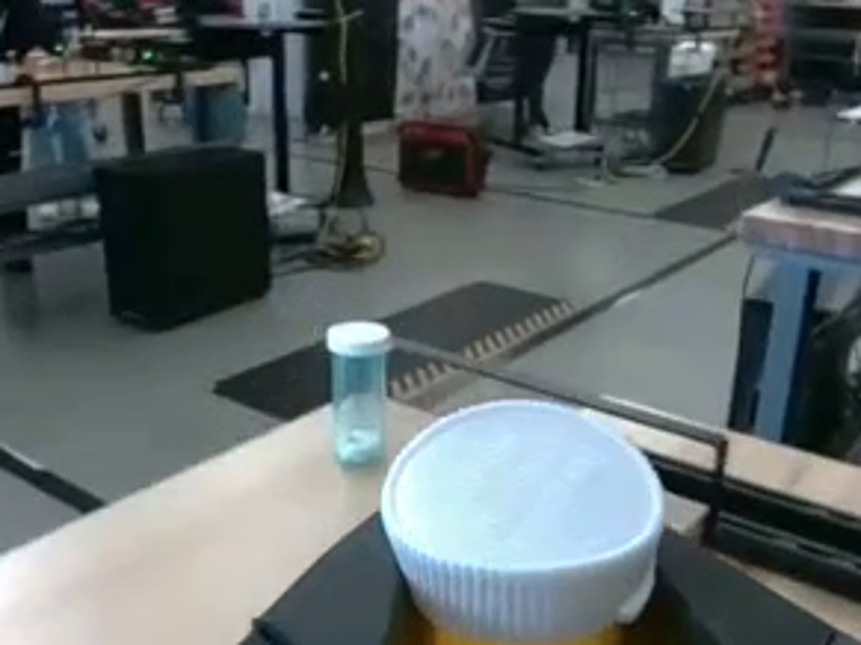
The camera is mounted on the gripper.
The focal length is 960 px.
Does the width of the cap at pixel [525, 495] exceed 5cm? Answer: no
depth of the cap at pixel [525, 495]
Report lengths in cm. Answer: 9.0cm
